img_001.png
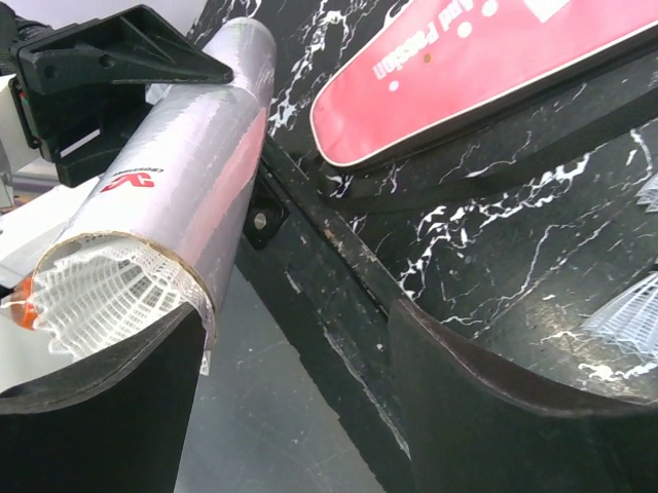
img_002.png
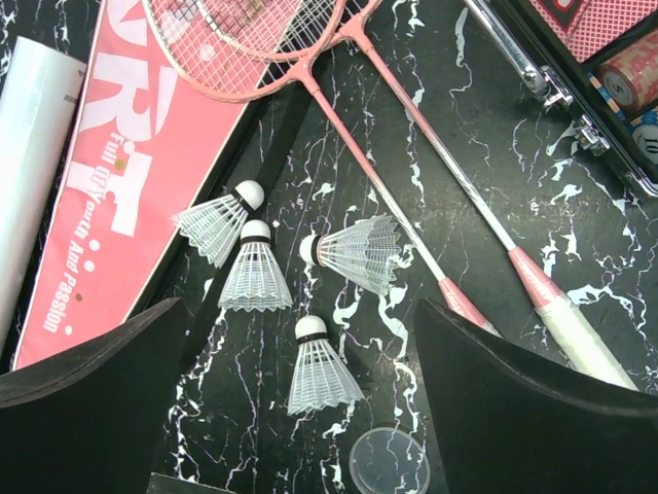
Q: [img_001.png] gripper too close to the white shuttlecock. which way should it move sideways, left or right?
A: Left
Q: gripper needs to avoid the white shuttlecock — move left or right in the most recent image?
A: Right
